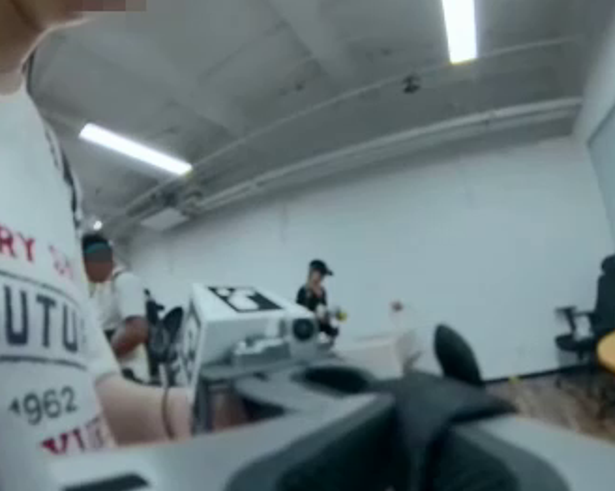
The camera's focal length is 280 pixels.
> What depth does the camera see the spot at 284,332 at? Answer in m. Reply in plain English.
The spot at 284,332 lies at roughly 0.20 m from the camera.
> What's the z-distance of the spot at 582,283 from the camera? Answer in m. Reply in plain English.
Measured from the camera, the spot at 582,283 is 1.88 m away.
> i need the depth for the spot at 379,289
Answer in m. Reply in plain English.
In this image, the depth of the spot at 379,289 is roughly 3.07 m.
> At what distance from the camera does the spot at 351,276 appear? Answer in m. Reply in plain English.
Along the camera's viewing axis, the spot at 351,276 is 3.28 m out.
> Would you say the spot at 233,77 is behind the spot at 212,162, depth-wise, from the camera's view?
No
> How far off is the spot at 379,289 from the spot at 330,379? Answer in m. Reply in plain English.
The Euclidean distance from the spot at 330,379 to the spot at 379,289 measures 3.02 m.
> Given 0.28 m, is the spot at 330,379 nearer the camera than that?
Yes
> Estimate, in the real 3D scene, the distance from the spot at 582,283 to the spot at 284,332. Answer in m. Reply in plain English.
The distance from the spot at 582,283 to the spot at 284,332 is 3.13 m.
